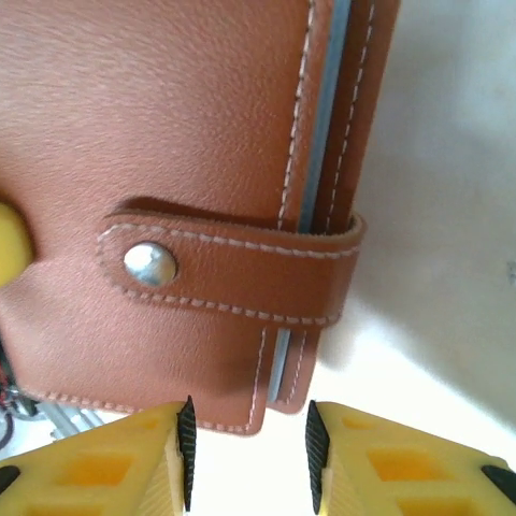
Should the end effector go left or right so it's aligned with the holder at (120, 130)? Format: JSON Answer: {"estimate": "left"}
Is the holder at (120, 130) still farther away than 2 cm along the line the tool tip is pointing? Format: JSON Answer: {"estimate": false}
